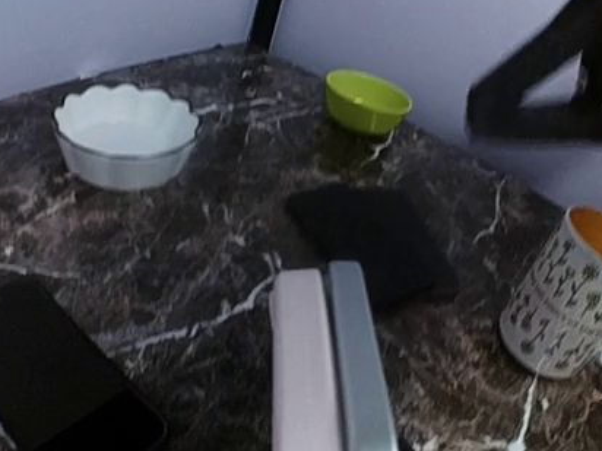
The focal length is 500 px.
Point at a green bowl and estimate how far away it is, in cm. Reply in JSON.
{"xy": [374, 110], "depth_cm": 58.0}
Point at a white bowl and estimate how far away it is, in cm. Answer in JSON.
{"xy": [124, 136], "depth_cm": 46.3}
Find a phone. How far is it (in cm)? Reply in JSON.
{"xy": [66, 405], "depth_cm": 23.2}
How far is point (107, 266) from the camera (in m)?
0.337
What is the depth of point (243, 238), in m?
0.406
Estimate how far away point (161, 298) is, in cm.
33.0
